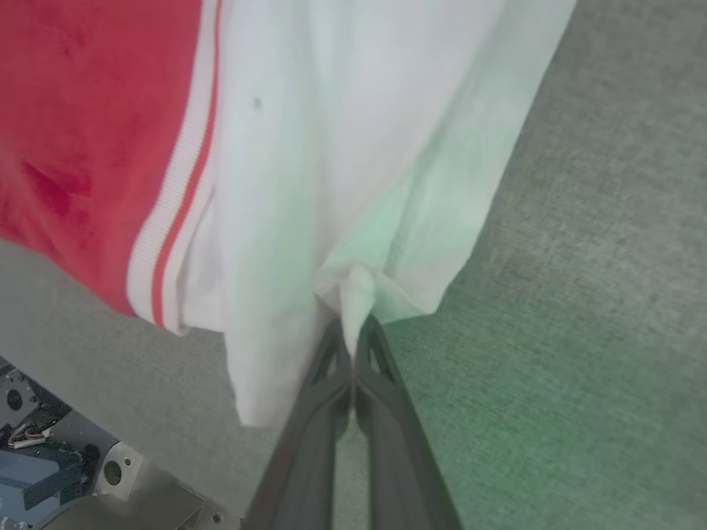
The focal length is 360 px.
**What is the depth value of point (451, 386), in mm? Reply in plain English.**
Point (451, 386) is at a depth of 103mm.

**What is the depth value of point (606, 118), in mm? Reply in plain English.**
Point (606, 118) is at a depth of 87mm.

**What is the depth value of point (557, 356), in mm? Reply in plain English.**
Point (557, 356) is at a depth of 95mm.

